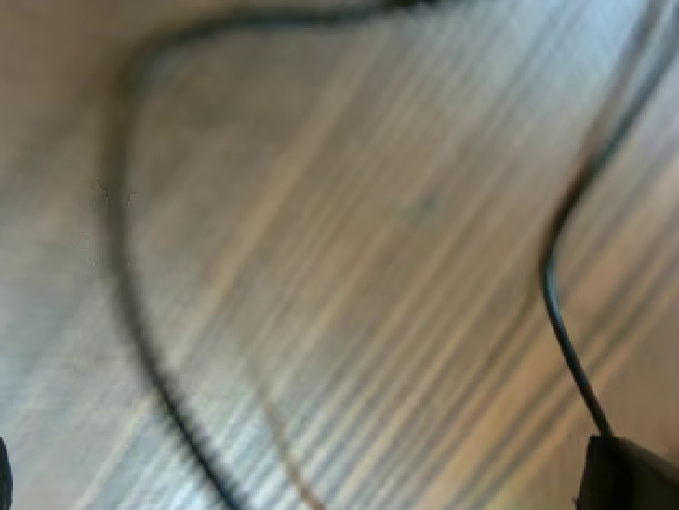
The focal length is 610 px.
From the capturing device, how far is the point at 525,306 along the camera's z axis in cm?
19.4

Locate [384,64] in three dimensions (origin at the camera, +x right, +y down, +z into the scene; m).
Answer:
(0.011, -0.047, 0.147)

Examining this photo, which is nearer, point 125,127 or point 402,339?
point 125,127

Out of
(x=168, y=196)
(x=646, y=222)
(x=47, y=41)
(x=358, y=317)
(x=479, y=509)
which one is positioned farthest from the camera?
(x=479, y=509)

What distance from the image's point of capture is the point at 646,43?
173 mm

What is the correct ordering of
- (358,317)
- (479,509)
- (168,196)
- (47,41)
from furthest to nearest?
1. (479,509)
2. (358,317)
3. (168,196)
4. (47,41)

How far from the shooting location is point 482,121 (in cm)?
16.3

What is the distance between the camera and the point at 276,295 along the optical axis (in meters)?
0.160

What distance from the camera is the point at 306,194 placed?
0.153 m

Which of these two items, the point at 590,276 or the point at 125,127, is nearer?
the point at 125,127

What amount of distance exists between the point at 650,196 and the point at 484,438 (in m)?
0.096

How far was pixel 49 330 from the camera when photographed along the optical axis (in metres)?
0.142

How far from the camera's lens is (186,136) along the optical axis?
137mm

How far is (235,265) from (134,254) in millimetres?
25

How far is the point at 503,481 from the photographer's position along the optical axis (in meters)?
0.223

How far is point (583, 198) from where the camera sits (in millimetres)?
186

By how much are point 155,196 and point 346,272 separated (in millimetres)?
56

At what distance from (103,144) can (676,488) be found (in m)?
0.121

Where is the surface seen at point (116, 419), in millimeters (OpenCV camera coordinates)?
(-59, 44, 157)

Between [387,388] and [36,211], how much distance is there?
112mm

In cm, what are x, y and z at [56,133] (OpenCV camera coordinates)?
(-6.1, -2.6, 12.6)

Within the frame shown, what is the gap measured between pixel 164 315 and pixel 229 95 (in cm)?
5.7
